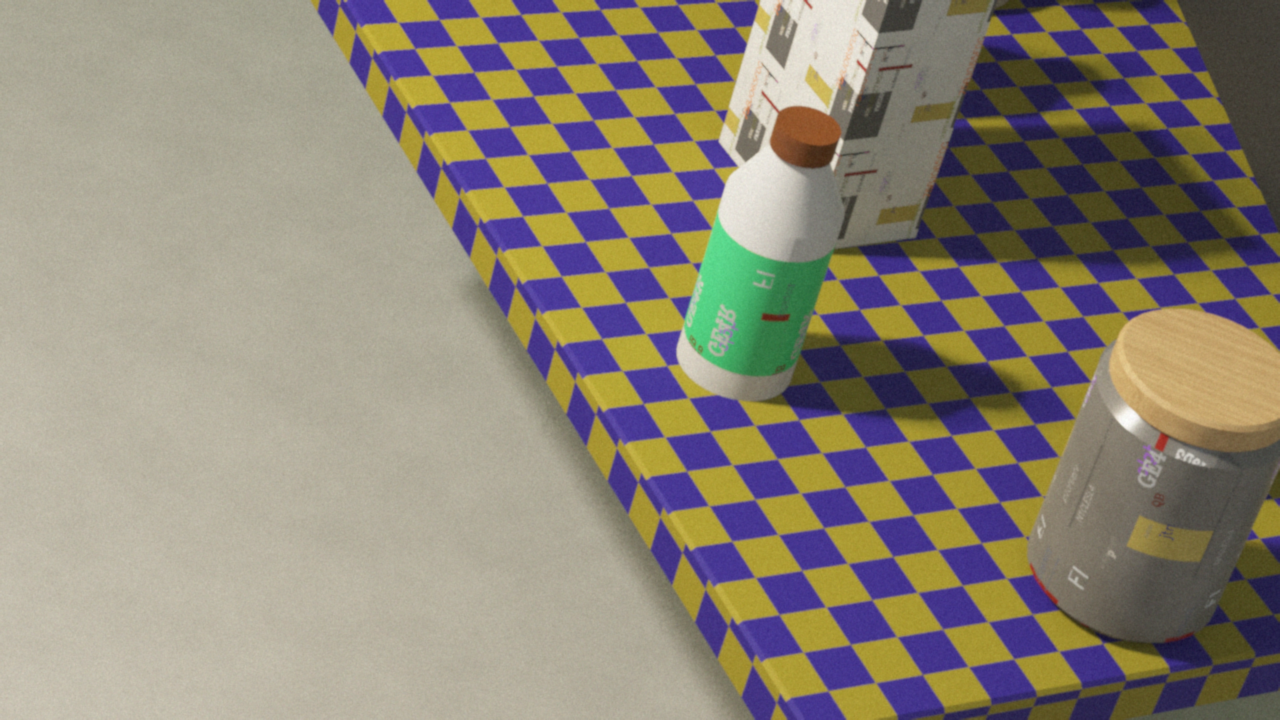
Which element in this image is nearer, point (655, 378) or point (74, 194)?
point (655, 378)

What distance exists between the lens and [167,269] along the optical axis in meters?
2.544

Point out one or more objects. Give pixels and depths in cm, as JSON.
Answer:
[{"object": "jar", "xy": [1161, 477], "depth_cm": 145.1}]

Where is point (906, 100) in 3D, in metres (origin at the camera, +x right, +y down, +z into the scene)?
(0.129, -0.125, 1.650)

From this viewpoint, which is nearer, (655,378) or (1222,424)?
(1222,424)

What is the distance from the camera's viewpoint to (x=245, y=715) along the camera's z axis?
2203mm

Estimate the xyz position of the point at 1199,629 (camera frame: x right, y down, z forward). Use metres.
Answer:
(0.249, 0.120, 1.520)

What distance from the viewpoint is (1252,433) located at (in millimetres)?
1440

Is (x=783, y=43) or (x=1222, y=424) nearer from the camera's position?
(x=1222, y=424)

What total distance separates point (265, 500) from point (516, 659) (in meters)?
0.216

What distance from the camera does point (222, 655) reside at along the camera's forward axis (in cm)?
224.1

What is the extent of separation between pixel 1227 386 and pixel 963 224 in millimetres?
307

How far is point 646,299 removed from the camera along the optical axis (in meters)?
1.630

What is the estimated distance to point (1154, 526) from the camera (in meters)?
1.466

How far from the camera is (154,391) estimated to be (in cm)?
243.2

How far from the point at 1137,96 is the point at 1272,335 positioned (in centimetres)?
20.6

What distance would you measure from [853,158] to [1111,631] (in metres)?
0.287

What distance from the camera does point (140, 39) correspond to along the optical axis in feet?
9.084
